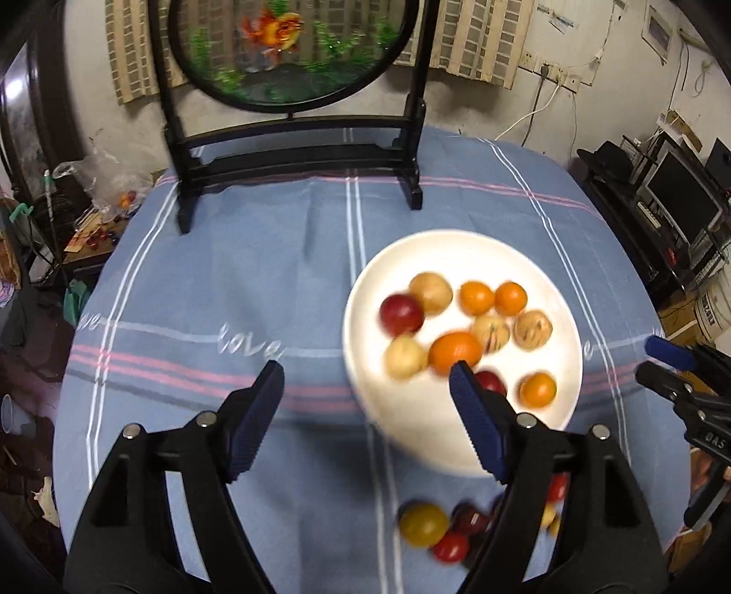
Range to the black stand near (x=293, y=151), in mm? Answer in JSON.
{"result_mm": 357}
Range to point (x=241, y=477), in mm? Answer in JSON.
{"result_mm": 178}
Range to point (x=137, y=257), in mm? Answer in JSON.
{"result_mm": 287}
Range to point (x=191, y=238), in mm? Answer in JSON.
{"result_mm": 321}
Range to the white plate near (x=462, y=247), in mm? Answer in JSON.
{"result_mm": 309}
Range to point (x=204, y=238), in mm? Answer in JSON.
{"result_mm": 322}
